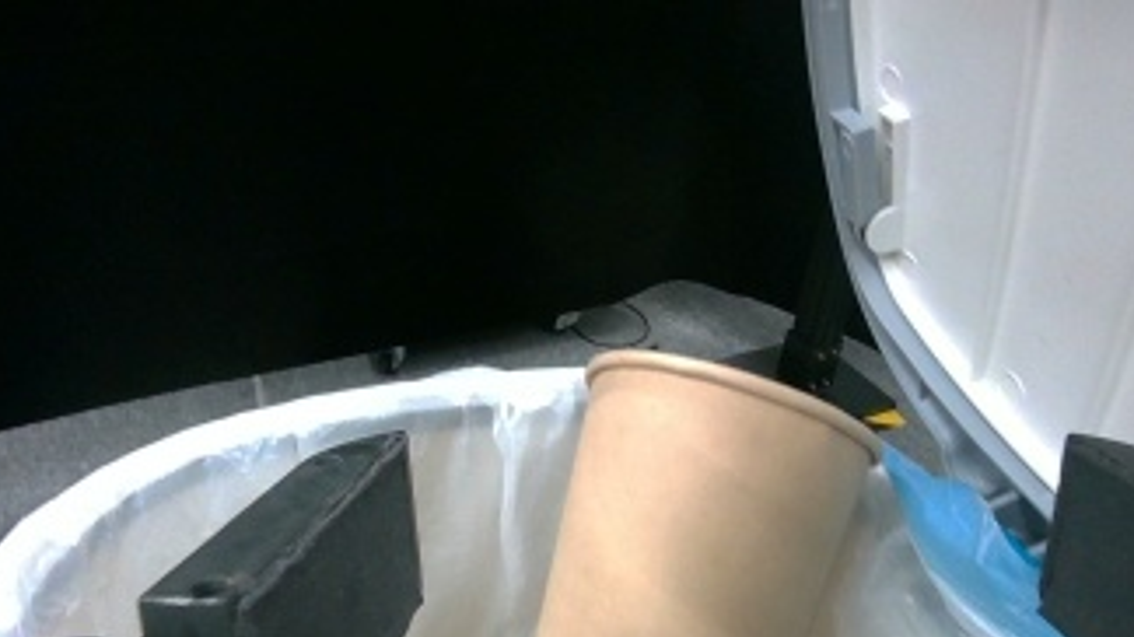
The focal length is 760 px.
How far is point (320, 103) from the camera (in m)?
1.169
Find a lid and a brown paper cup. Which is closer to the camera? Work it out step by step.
Lid: pixel (1114, 166), depth ~ 12.2 cm
Brown paper cup: pixel (719, 470), depth ~ 15.0 cm
Depths: 12.2 < 15.0
Closer: lid
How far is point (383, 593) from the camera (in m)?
0.082
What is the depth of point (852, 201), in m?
0.187
